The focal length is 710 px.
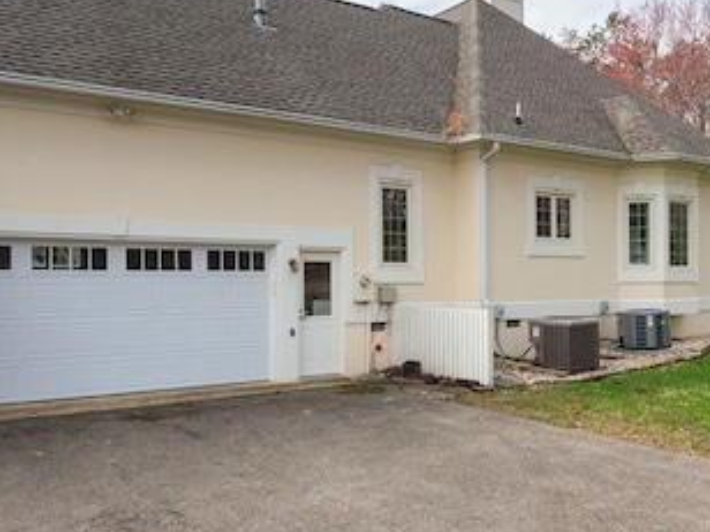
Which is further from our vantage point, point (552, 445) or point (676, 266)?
point (676, 266)

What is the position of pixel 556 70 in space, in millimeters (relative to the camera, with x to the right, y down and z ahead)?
(4502, -4390, 15788)

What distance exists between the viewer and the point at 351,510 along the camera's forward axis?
5389 millimetres

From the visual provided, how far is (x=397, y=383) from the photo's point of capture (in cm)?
1106

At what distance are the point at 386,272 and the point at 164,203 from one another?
3.88 m

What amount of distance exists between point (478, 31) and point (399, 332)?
24.6 feet

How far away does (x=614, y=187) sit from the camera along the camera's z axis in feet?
47.9

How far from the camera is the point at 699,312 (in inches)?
609

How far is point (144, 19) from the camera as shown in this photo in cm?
1070

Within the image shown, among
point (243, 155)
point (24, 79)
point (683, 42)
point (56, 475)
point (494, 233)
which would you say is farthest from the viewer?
point (683, 42)

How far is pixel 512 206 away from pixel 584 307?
8.96 ft

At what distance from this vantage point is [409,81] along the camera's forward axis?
518 inches

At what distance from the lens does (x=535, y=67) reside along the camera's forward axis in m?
15.4

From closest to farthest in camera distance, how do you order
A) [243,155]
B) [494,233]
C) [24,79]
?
[24,79]
[243,155]
[494,233]

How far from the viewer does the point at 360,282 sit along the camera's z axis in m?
11.5

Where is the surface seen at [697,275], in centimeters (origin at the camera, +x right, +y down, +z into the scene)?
(719, 17, 1505)

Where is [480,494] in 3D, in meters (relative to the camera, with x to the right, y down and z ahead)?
(1.00, 1.81, 5.78)

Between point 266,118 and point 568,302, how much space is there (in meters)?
6.96

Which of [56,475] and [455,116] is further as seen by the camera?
[455,116]

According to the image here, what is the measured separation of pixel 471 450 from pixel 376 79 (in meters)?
7.63

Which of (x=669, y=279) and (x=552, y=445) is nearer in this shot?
(x=552, y=445)

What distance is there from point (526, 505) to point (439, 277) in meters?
7.20

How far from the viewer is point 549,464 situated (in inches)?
262
